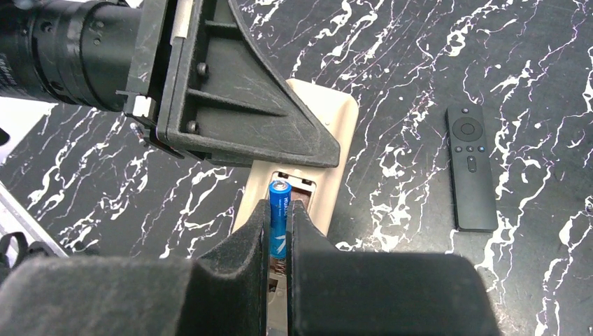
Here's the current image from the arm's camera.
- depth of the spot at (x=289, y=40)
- approximately 472 millimetres
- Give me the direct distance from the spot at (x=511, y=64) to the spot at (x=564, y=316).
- approximately 288 millimetres
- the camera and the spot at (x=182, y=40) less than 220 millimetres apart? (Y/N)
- Y
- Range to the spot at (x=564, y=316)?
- approximately 280 millimetres
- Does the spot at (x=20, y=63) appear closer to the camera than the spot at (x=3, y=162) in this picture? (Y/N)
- Y
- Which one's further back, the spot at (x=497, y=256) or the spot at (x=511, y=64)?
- the spot at (x=511, y=64)
